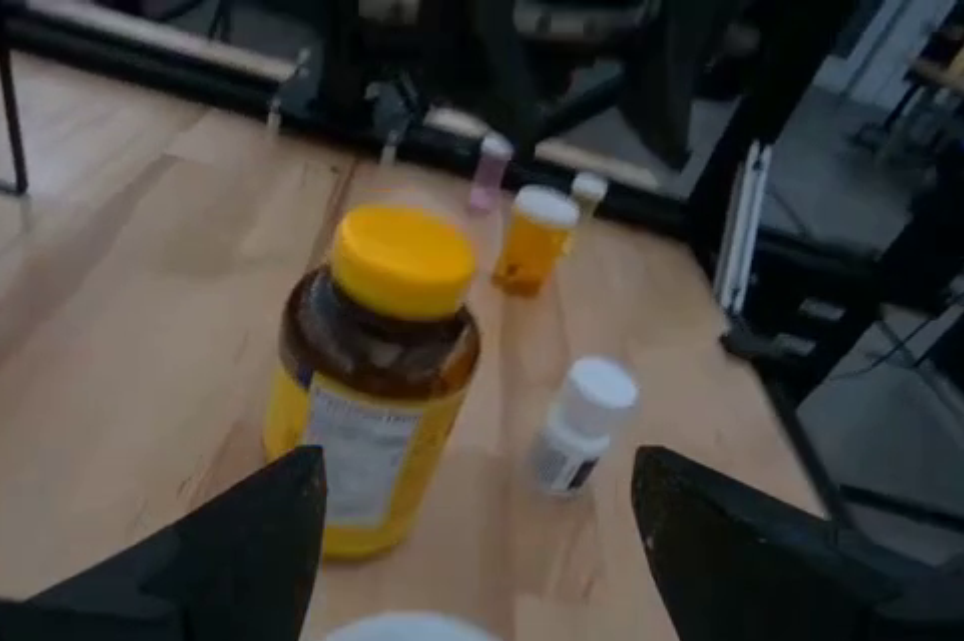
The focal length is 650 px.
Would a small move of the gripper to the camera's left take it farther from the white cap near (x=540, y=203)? yes
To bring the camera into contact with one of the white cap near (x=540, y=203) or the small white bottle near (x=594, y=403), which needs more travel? the white cap
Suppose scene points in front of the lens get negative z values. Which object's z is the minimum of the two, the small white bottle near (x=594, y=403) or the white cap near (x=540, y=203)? the white cap
